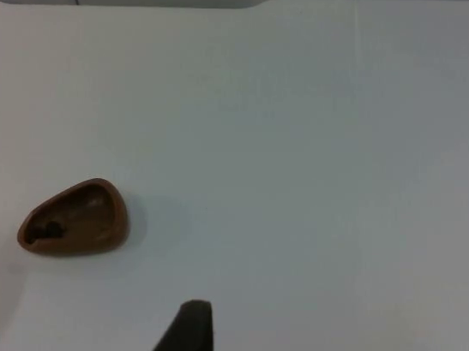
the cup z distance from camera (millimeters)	478
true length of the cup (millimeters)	95
